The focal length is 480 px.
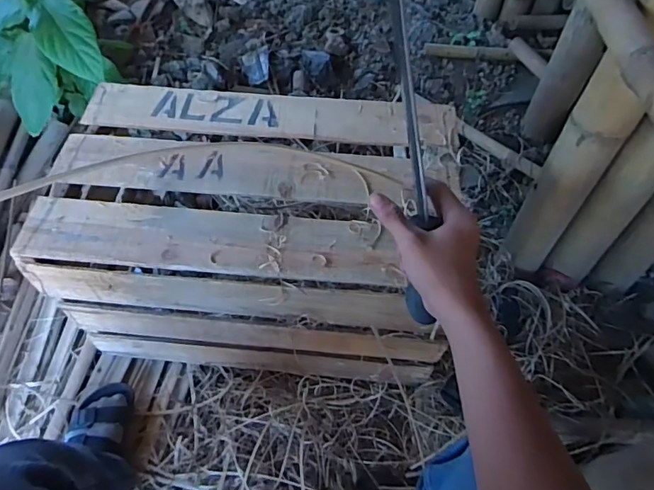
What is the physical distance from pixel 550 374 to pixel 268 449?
478 millimetres

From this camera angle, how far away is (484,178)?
1189mm

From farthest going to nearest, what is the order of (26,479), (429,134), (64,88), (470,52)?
(470,52) > (64,88) > (429,134) > (26,479)

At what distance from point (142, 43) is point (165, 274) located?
108.1 cm

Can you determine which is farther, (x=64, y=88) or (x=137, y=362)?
(x=64, y=88)

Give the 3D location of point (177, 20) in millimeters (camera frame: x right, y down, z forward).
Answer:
(-468, -704, 1453)

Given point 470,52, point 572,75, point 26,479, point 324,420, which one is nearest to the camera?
point 26,479

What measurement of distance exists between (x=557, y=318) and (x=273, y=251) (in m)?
0.559

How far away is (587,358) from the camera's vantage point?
33.93 inches

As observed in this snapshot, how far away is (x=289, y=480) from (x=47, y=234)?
516 mm

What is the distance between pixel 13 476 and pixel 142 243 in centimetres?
29.9

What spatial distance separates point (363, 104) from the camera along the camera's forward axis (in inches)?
30.39

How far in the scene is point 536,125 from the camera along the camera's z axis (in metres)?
1.230

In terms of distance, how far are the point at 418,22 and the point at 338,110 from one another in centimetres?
89.8

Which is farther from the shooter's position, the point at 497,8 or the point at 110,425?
the point at 497,8

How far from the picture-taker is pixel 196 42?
4.655 feet

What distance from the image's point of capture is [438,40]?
4.722ft

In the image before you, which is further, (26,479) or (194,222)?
(194,222)

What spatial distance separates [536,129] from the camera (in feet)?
4.032

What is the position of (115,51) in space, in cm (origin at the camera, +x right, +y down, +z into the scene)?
(-62.8, -57.6, 137.4)

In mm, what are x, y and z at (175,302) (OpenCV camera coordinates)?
(-213, 80, 669)

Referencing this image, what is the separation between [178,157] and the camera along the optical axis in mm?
697

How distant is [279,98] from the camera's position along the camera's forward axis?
2.550 feet
